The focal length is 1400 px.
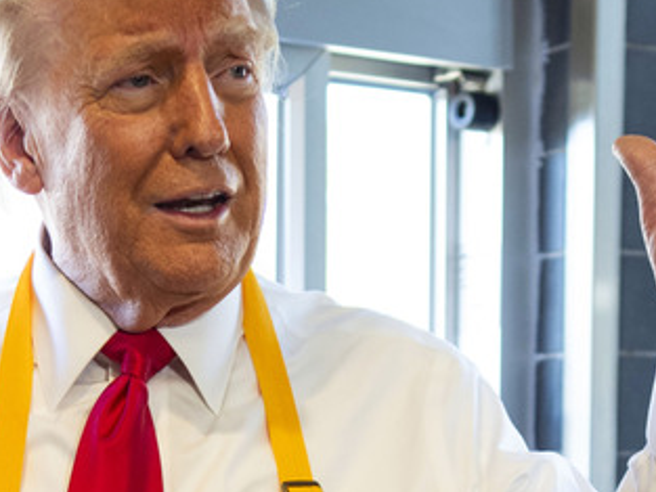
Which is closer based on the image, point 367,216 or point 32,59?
point 32,59

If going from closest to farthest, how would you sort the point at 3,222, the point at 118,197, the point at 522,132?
the point at 118,197, the point at 3,222, the point at 522,132

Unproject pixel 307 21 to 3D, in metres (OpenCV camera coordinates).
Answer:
(-0.03, -0.34, 2.15)

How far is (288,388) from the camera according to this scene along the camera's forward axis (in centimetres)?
140

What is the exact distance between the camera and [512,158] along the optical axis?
7.86 ft

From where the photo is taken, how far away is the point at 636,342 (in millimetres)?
2367

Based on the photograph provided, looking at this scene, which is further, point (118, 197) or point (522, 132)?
point (522, 132)

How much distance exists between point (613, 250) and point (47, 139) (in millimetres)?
1226

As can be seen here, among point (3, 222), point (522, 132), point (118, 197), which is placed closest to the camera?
point (118, 197)

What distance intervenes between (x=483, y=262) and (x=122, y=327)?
3.78ft

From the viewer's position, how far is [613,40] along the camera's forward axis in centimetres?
233

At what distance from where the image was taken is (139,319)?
1.35 meters

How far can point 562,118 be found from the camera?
2358 millimetres

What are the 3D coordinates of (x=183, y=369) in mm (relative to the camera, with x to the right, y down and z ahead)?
(-144, 123, 1387)

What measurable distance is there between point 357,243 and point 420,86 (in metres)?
0.29

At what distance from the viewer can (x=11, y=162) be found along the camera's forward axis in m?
1.40

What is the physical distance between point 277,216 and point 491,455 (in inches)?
35.8

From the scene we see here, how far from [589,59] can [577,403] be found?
550mm

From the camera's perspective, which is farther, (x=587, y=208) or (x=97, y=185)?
(x=587, y=208)

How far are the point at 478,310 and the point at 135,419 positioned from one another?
1.19 meters

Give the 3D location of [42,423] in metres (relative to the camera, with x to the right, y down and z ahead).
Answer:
(-0.28, 0.17, 1.34)

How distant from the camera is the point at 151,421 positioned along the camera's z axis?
134cm

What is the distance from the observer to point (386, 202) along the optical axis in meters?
2.44
